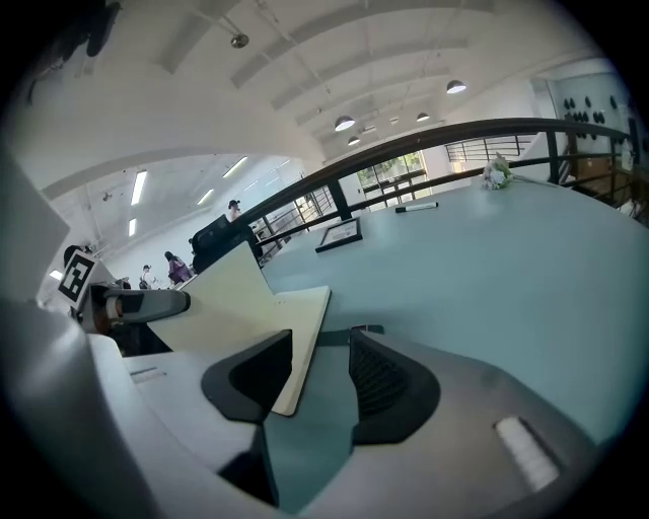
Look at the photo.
Operator: Calculate the distance from the cream page at (243,304) to the spot at pixel (350,144). Measure in metres.
Robot: 6.91
Operator: Can you tell how far the cream page at (243,304) is from the camera, in metres?
Robot: 0.19
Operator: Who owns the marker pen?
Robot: Can't tell from the photo.
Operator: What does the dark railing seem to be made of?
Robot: It seems to be made of metal.
Operator: How much distance separates the camera from the spot at pixel (358,136), in metres?
Robot: 5.03
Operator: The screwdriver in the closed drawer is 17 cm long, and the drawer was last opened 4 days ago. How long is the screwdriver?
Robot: The screwdriver is 17 cm long.
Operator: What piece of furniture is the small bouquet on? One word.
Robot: Table
